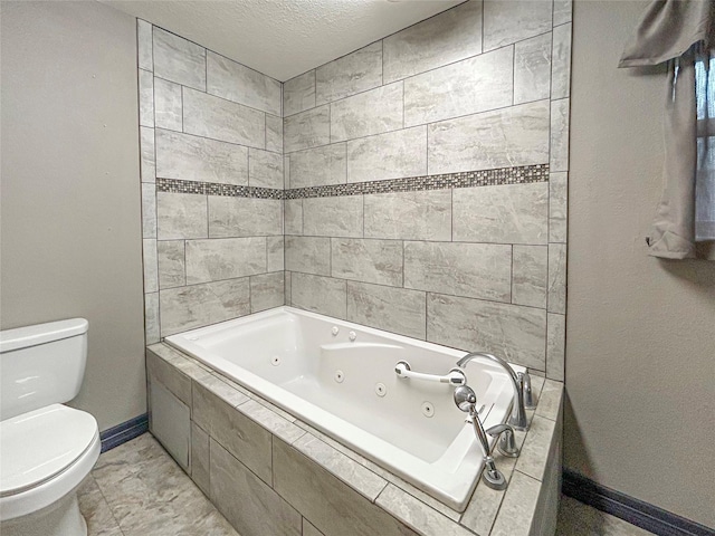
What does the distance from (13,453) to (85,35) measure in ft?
6.70

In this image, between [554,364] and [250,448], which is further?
[554,364]

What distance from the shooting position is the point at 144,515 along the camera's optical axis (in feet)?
5.15

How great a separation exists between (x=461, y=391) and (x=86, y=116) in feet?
7.61

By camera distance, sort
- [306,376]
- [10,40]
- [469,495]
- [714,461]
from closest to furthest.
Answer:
[469,495] < [714,461] < [10,40] < [306,376]

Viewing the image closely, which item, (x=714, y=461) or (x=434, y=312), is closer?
(x=714, y=461)

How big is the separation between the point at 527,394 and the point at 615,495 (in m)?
0.67

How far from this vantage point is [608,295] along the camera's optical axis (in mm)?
1528

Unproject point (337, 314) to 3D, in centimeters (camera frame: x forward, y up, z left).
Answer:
(258, -35, 15)

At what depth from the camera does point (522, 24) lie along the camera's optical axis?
166cm

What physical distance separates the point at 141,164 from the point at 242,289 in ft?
3.56

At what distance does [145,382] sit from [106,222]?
3.38ft

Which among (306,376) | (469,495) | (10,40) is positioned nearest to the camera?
(469,495)

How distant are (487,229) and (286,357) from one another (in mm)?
1710

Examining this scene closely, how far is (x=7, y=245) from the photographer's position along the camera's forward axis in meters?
1.62

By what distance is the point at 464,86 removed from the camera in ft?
6.07

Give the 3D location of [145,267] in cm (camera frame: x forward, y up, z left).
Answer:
(213, 0, 133)

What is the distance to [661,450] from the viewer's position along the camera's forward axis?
1440 millimetres

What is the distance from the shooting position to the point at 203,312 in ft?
8.00

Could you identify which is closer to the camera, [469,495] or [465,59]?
[469,495]

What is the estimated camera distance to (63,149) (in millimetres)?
1771

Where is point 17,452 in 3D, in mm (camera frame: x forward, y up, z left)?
(1285, -702, 1292)

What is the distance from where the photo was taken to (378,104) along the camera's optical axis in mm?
2215
